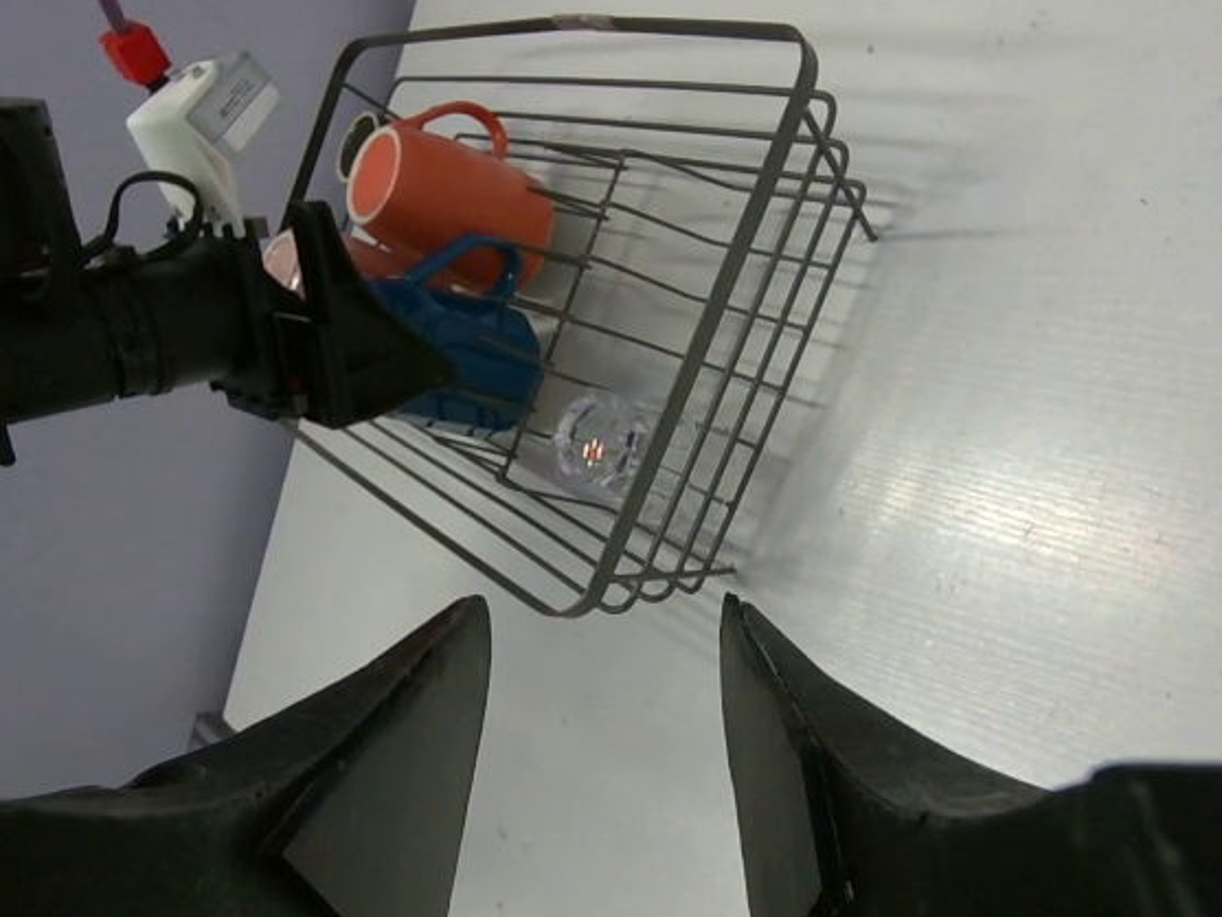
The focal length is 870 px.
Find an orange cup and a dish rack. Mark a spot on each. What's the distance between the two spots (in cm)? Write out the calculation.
Orange cup: pixel (422, 189), depth ≈ 47.5 cm
Dish rack: pixel (709, 205), depth ≈ 48.7 cm
Difference across the image ≈ 16.0 cm
Depth difference = 48.7 - 47.5 = 1.2 cm
Total distance = sqrt(difference across the image^2 + depth difference^2) = sqrt(16.0^2 + 1.2^2) = 16.0 cm
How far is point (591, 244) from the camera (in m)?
0.536
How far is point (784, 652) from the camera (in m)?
0.113
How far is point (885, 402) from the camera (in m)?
0.394
